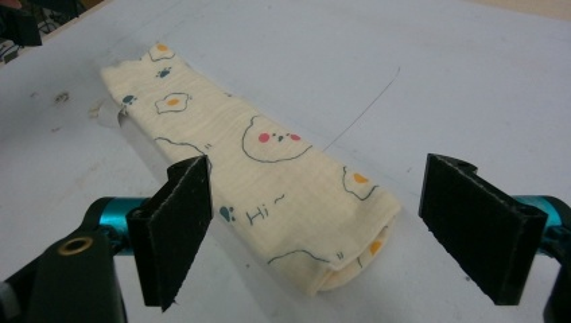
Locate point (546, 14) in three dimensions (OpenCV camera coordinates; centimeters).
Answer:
(21.9, -12.3, 24.5)

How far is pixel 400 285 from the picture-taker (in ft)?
0.505

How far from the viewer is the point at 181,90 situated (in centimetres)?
25.6

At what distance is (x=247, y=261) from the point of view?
0.587 ft

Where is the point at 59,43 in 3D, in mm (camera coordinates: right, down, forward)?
(-326, -170, 421)

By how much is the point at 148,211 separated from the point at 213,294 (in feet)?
0.407

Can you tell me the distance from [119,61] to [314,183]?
313 mm

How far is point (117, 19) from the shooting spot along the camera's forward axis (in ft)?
1.401

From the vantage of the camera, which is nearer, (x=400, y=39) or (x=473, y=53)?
(x=473, y=53)

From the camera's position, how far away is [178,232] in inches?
3.04

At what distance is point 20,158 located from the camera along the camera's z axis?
287 mm

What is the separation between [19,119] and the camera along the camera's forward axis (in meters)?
0.329

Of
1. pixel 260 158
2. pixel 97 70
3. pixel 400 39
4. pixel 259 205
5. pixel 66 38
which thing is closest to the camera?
pixel 259 205

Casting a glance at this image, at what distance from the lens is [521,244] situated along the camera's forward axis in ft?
0.216

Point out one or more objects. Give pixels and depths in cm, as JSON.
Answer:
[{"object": "cloth", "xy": [270, 176], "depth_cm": 18.6}]

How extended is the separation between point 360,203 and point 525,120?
131 millimetres

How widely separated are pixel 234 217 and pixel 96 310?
128 mm

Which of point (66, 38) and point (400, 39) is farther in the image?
point (66, 38)
